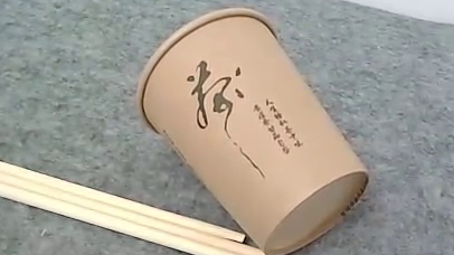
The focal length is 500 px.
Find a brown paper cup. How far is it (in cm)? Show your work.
Pixel: (223, 91)
Opposite edges: (179, 31), (316, 236)
Apparent span = √((316 - 179)² + (236 - 31)²) = 247 px
Real span ≈ 10.3 cm
Distance from the camera = focal length × real span / apparent span = 500 × 10.3 / 247 = 20.9 cm
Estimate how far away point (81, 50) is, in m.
0.291
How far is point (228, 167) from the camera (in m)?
0.197
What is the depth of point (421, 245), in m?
0.234
